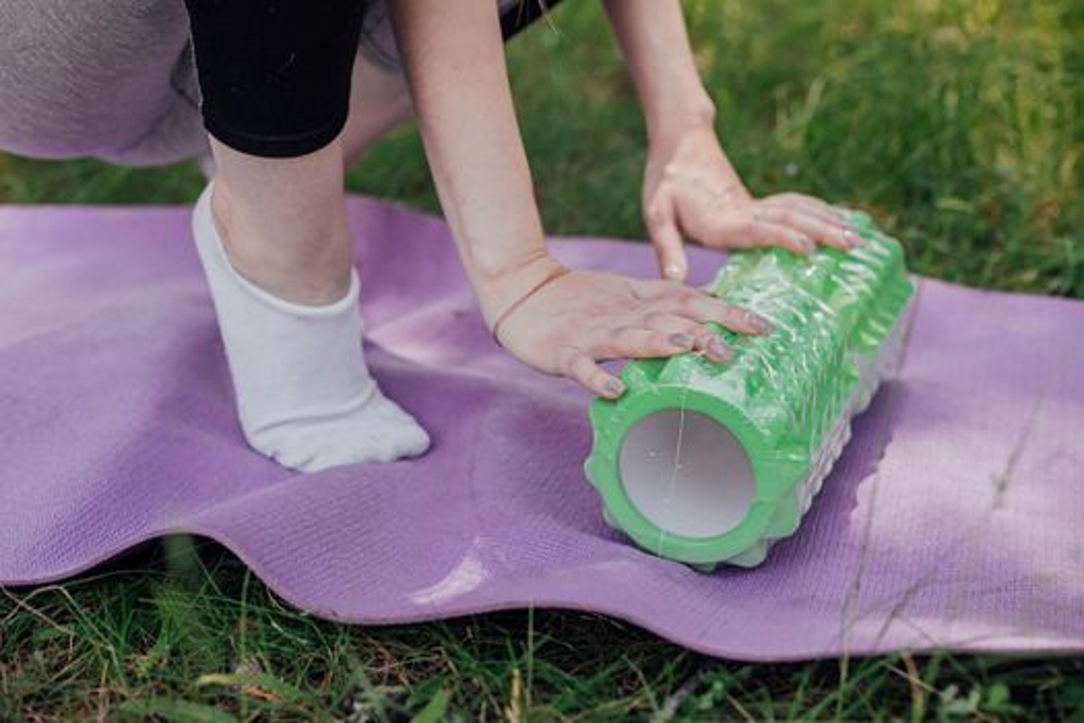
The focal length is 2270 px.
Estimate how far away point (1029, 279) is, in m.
2.015
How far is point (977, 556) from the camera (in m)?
1.517
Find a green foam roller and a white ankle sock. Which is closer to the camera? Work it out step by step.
Green foam roller: at (754, 405), depth: about 145.5 cm
White ankle sock: at (300, 370), depth: about 161.9 cm
Compare the depths: 145.5 < 161.9
Closer: green foam roller
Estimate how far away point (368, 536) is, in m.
1.529
